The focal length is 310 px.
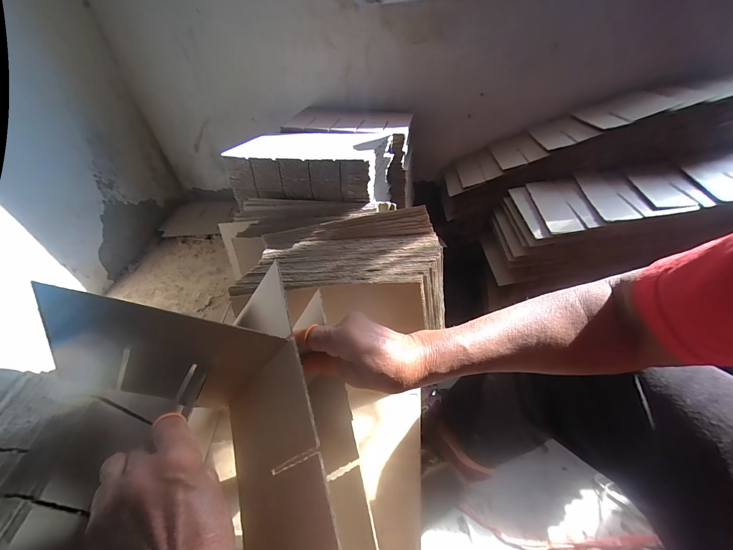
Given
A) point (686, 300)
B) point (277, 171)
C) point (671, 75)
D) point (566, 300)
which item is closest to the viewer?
point (686, 300)

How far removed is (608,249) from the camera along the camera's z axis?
60.8 cm

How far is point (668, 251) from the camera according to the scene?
1.933ft

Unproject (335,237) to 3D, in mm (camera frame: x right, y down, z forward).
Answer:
(-51, -62, 506)

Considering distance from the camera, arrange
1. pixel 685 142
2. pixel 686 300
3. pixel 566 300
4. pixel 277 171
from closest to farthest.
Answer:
pixel 686 300
pixel 566 300
pixel 277 171
pixel 685 142

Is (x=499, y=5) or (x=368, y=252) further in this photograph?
(x=499, y=5)

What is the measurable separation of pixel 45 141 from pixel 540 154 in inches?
39.75

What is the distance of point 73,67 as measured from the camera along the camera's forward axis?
63.8 centimetres

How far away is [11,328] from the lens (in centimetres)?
56.7

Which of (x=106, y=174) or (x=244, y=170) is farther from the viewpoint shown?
(x=106, y=174)

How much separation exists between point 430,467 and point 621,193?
67.0 centimetres

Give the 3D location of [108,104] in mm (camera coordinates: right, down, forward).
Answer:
(-604, -400, 721)

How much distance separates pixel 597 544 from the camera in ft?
1.86

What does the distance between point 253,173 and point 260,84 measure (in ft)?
0.98

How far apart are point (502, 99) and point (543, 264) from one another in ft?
1.53

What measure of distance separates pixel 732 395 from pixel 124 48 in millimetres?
1159

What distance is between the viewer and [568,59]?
77.1 cm

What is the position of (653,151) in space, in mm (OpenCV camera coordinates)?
(582, -250, 628)

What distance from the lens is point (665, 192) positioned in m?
0.59

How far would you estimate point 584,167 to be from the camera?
660mm

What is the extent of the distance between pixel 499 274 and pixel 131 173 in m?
0.94

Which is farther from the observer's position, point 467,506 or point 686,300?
point 467,506

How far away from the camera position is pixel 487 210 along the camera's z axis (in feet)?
2.47
